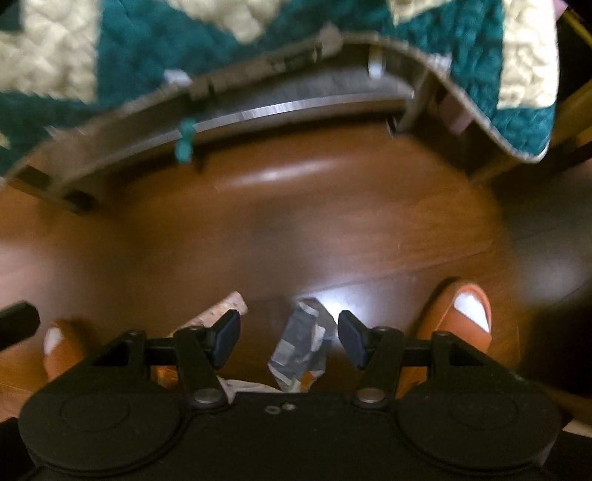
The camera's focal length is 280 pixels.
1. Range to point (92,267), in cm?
around 38.4 centimeters
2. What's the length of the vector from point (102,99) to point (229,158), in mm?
around 240 millimeters
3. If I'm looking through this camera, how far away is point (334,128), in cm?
around 39.6 centimeters
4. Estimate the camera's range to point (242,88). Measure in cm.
around 28.4 centimeters
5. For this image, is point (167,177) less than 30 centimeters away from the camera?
nope
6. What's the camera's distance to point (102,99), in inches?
around 6.5 inches
